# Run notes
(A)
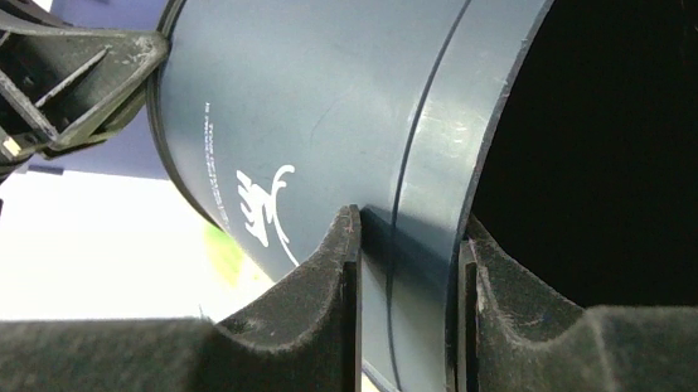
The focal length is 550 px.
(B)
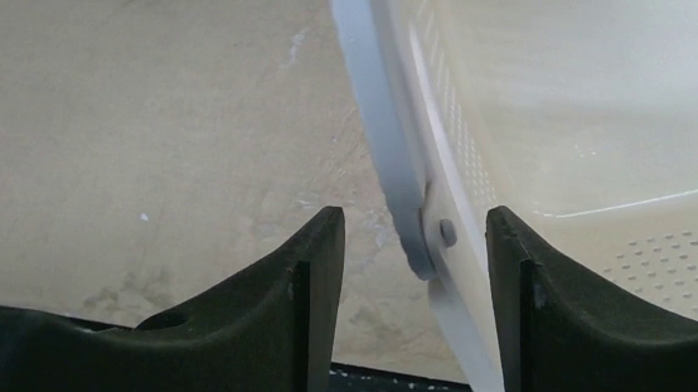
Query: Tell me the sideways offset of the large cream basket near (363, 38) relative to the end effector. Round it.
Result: 1cm left
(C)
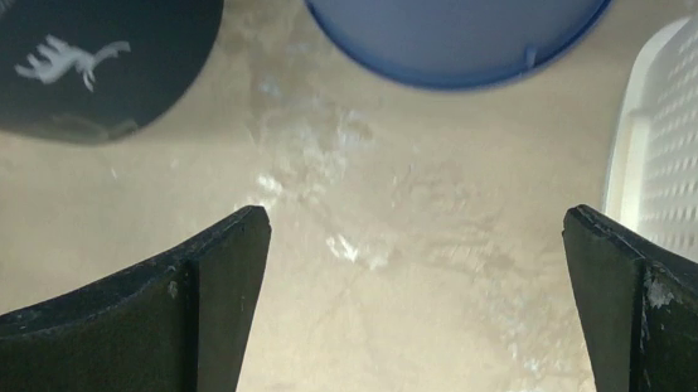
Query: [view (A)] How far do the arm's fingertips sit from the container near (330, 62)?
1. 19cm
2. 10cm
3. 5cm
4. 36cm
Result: 3.
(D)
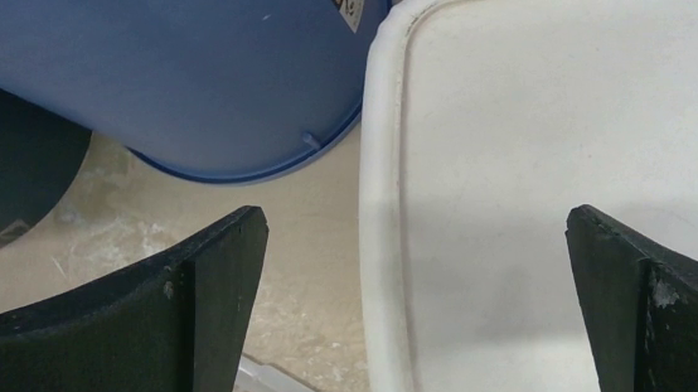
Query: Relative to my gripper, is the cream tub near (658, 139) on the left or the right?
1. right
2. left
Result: 1.
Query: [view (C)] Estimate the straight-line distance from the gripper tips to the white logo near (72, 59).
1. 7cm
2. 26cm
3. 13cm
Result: 2.
